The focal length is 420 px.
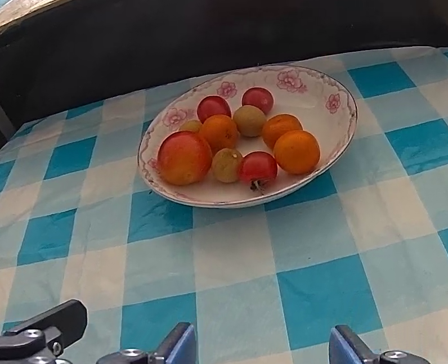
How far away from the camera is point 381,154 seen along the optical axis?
31.6 cm

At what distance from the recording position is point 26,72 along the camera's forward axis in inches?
18.71

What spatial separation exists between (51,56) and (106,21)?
3.37 inches

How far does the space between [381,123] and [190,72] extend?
0.748 feet

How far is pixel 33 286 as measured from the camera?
12.28 inches

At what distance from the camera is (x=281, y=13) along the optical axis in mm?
411

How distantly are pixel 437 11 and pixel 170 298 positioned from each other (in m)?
0.389

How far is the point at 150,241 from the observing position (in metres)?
0.317

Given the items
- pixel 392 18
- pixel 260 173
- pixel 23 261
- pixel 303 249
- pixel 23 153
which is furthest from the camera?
pixel 23 153

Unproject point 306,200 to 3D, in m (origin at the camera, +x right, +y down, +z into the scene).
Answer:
(0.060, 0.013, 0.304)

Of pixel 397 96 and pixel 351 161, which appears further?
pixel 397 96

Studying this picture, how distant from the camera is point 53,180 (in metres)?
0.412

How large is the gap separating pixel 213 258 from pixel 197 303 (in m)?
0.036

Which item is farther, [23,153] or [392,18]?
[23,153]

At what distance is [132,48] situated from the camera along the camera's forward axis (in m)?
0.452

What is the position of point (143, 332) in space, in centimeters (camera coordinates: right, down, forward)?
(-5.4, 9.7, 26.0)

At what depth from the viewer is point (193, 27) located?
43.1 centimetres
